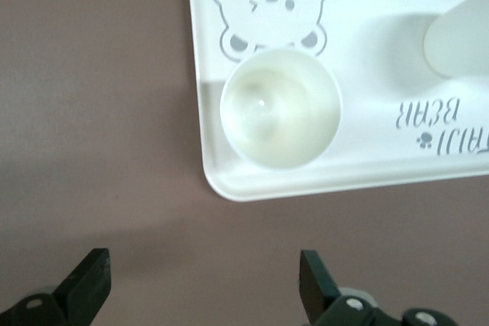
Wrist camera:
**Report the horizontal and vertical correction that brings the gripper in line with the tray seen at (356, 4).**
Right 128 millimeters and up 176 millimeters.

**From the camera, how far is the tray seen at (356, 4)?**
285 millimeters.

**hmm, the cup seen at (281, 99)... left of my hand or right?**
Right.

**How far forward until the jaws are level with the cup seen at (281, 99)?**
126 millimeters.

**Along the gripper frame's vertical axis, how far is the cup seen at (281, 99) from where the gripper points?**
Up 91 millimeters.

